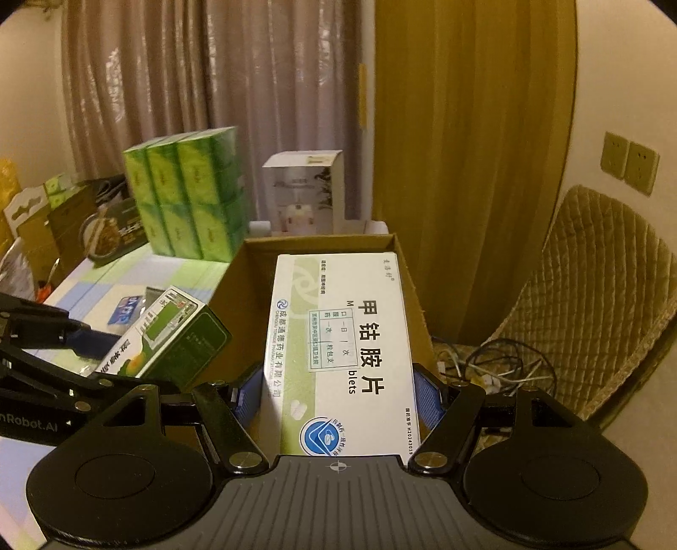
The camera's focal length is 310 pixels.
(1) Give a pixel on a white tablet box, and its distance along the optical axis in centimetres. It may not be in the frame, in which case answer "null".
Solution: (339, 347), 13.1cm
